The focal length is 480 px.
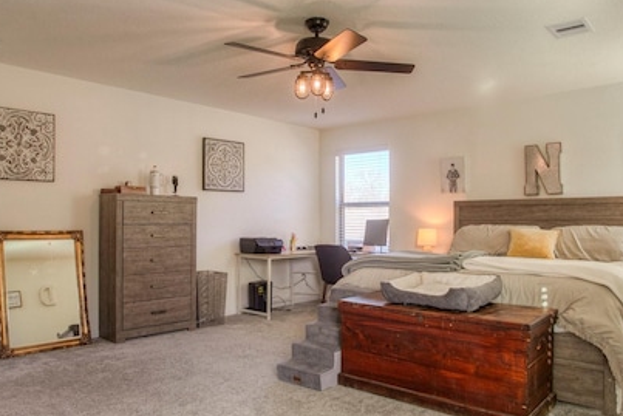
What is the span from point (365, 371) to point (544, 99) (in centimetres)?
379

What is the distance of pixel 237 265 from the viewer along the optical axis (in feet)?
19.9

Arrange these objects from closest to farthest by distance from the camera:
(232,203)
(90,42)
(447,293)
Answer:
(447,293) < (90,42) < (232,203)

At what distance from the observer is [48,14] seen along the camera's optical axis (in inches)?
131

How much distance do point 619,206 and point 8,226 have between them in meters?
5.76

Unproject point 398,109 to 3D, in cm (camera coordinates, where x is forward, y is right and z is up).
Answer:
(594, 106, 119)

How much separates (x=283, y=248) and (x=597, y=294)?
13.7 ft

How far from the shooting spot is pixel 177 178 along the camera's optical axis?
547cm

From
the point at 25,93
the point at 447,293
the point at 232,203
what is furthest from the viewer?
the point at 232,203

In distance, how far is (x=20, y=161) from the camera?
4463 mm

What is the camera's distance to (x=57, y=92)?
4.73m

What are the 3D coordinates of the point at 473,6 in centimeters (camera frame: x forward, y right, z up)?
(312, 103, 127)

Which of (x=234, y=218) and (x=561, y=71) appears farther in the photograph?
(x=234, y=218)

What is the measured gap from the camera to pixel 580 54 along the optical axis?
13.1ft

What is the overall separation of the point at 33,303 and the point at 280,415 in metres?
2.82

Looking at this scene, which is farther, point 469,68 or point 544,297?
point 469,68

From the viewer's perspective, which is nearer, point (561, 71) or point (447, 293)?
point (447, 293)

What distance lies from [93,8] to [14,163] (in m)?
1.95

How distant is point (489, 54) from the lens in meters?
3.99

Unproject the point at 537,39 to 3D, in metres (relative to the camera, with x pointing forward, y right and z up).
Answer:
(3.65, 1.69, 1.25)

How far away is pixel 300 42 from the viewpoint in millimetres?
3313

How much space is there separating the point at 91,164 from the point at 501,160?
14.6 ft

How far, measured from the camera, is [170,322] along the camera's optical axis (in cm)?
496
